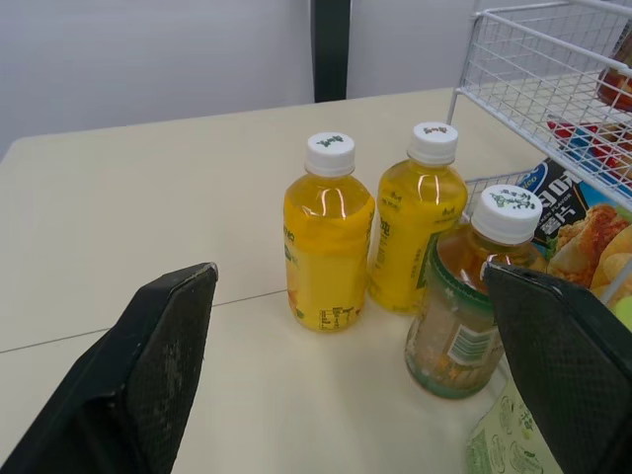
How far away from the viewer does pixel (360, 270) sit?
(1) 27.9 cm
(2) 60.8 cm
1
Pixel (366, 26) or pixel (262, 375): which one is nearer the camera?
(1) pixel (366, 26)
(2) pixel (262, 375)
2
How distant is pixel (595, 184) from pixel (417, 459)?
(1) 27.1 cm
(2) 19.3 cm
2
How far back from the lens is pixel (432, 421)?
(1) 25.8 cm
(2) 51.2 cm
1
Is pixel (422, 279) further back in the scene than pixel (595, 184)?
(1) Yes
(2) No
1
